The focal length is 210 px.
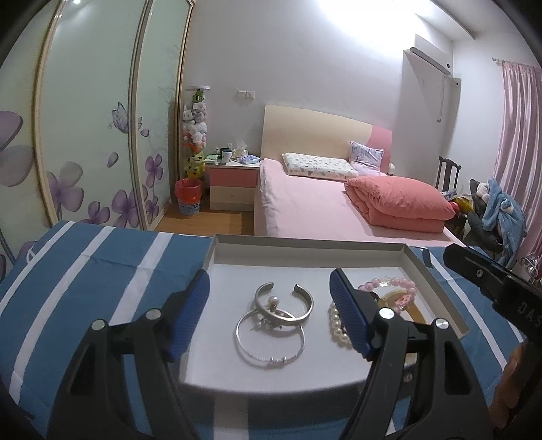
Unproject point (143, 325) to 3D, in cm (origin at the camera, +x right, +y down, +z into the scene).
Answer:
(-4.9, 4.0, 6.2)

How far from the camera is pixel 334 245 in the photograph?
1.003 feet

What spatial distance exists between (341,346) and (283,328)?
0.066m

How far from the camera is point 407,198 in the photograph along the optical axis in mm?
1027

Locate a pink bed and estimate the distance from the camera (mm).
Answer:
(322, 202), 1290 mm

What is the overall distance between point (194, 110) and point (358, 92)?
66.88 inches

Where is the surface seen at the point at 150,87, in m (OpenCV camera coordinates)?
(-0.893, -0.994, 1.119)

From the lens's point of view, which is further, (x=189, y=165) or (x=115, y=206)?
(x=189, y=165)

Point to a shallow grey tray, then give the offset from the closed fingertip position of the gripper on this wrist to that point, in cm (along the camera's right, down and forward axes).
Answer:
[305,241], offset (5.1, -0.4, 17.1)

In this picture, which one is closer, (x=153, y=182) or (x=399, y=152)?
(x=153, y=182)

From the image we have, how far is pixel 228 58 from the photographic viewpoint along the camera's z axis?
1568 millimetres

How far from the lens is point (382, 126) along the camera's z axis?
1985 mm

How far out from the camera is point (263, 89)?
1761 mm

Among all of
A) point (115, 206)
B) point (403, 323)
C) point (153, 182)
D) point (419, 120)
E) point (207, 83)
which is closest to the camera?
point (403, 323)

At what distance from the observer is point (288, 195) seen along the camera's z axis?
4.345 ft

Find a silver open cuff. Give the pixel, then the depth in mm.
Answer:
(288,301), 235 mm

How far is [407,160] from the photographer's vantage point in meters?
2.185

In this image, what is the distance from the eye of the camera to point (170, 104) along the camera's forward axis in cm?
156.3

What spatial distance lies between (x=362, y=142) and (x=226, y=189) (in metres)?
1.520

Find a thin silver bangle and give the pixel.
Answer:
(269, 340)

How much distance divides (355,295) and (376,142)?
239.7cm
